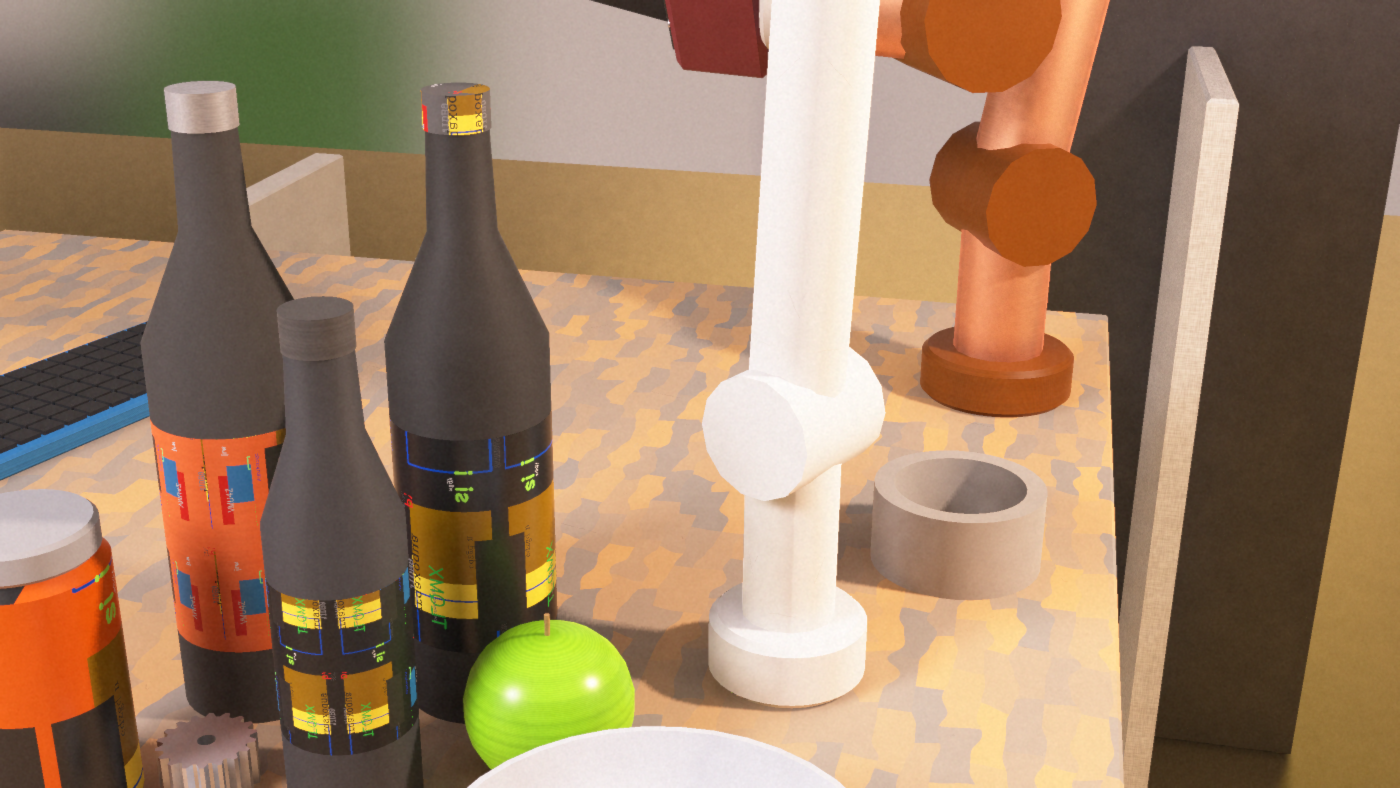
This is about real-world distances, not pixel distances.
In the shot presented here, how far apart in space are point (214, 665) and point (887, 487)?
0.381m

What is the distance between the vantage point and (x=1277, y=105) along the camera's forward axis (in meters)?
1.915

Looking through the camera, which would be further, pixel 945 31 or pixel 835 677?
pixel 945 31

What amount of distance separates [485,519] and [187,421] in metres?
0.140

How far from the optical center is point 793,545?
2.523 ft

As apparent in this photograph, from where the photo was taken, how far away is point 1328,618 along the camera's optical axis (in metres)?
2.580

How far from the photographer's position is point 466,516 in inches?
28.79

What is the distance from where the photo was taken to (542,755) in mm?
653

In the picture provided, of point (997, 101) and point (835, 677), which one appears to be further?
point (997, 101)

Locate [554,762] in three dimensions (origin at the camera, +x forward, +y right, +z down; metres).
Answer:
(0.656, -0.060, 0.152)

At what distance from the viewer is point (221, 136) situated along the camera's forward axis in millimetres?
693

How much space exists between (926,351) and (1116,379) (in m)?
0.987

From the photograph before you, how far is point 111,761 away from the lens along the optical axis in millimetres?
684

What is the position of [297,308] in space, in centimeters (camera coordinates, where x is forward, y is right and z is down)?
(63.6, -16.1, -3.4)

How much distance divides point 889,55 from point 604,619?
36.7 centimetres

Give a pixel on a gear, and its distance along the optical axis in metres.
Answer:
(209,754), 0.710 metres

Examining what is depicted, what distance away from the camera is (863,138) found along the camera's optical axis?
2.309ft

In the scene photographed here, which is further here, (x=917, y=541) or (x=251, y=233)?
(x=917, y=541)
